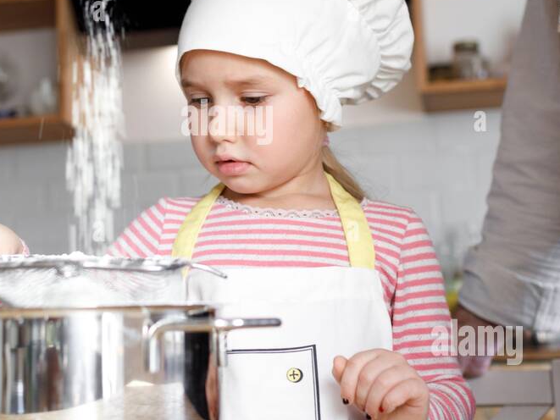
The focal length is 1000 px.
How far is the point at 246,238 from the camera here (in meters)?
1.08

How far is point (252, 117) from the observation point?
105 centimetres

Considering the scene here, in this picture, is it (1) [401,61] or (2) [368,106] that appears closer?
(1) [401,61]

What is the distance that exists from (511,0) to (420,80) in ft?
1.57

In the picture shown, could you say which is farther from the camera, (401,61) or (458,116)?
(458,116)

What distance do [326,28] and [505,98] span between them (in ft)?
1.18

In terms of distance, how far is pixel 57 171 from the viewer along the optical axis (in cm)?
316

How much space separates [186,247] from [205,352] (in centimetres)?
50

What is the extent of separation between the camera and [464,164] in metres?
2.96

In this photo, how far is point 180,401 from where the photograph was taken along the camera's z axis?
0.55 m

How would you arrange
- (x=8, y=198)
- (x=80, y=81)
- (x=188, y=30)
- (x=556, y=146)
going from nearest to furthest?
(x=188, y=30), (x=556, y=146), (x=80, y=81), (x=8, y=198)

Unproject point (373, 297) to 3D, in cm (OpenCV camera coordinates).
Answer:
(9, 9, 99)

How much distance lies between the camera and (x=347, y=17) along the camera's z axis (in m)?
1.07

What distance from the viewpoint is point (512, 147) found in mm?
1298

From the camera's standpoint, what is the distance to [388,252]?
107 cm

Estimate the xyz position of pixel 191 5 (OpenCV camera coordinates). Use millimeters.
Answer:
(-96, -223, 1079)

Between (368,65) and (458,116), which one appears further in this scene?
(458,116)

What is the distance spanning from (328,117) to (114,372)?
0.60 m

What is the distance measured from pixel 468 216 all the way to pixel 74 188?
1.19m

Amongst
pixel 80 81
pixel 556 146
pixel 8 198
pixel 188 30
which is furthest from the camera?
pixel 8 198

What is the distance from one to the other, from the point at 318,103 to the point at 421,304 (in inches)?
9.3

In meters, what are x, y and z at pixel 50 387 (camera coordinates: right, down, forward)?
(-0.12, 0.09, 0.53)

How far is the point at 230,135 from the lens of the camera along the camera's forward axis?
1.04 metres
